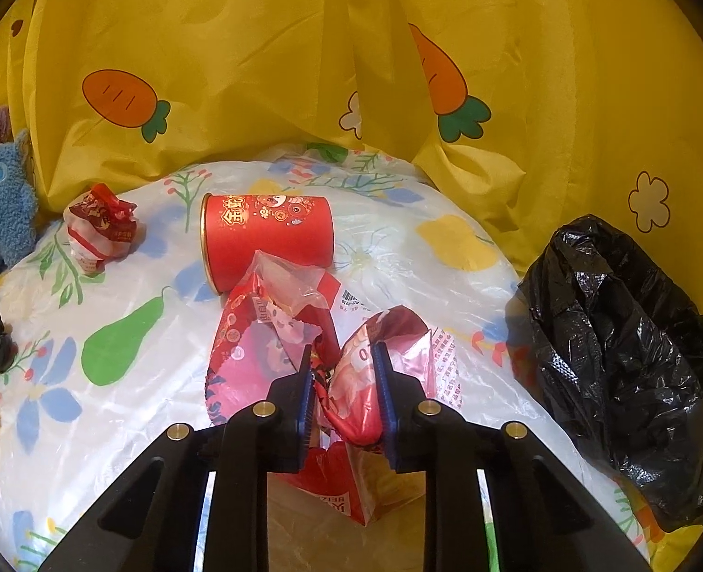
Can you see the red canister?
Yes.
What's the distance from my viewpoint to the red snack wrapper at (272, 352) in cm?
12.2 centimetres.
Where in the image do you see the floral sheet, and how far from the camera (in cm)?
(127, 422), 11.3 centimetres
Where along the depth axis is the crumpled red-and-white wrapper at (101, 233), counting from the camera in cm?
18.4 centimetres.
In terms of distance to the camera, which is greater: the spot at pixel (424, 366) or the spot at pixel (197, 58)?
The spot at pixel (197, 58).
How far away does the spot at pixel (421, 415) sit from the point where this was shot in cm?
7.1 centimetres.
